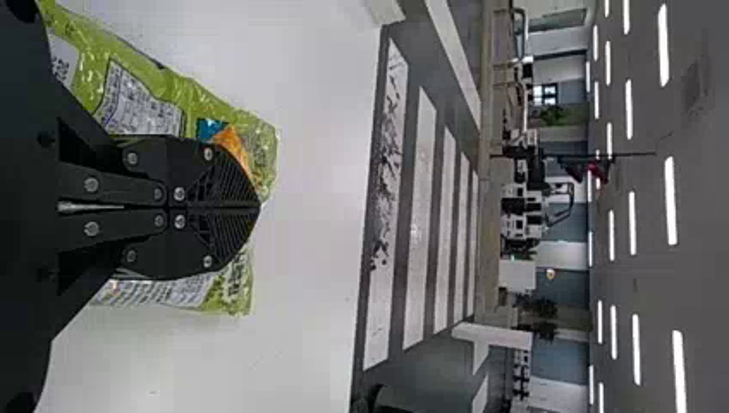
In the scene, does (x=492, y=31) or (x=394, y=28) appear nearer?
(x=394, y=28)

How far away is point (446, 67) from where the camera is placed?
13.888 feet

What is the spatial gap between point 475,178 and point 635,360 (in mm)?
4804

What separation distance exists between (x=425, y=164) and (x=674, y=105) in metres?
4.214

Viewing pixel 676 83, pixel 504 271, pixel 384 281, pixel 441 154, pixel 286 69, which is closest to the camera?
pixel 286 69

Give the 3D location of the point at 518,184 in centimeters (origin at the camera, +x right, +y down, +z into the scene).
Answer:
(351.2, -47.3, 885.0)

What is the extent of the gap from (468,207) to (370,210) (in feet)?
11.093

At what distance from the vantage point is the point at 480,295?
6389mm

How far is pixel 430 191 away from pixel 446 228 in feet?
2.375

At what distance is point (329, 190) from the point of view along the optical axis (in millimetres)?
488

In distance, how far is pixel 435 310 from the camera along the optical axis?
387.2 cm

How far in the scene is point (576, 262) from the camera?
12.875 meters

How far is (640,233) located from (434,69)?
5.634 metres

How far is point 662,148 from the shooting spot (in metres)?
5.606

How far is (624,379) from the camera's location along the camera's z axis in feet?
25.564

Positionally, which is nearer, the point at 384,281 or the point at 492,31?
the point at 384,281

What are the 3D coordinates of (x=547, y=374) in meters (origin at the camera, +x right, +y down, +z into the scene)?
(6.068, 5.805, 12.697)

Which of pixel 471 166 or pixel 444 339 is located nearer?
pixel 444 339

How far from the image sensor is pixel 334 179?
0.497 m

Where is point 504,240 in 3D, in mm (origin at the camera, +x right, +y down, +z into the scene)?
(3356, 880, 9329)

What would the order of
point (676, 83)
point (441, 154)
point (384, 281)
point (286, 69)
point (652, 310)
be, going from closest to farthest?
1. point (286, 69)
2. point (384, 281)
3. point (441, 154)
4. point (676, 83)
5. point (652, 310)

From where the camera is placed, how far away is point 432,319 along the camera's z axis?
373.6cm

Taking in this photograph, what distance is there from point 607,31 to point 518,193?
530.2cm
